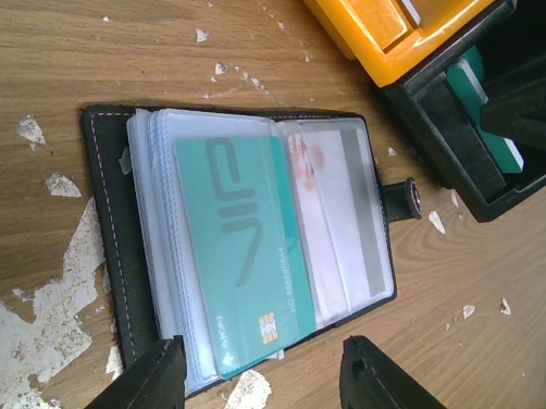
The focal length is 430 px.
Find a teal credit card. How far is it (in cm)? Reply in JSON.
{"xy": [237, 196], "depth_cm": 16.3}
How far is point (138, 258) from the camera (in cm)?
14.3
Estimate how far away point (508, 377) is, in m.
0.329
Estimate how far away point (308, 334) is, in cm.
18.1
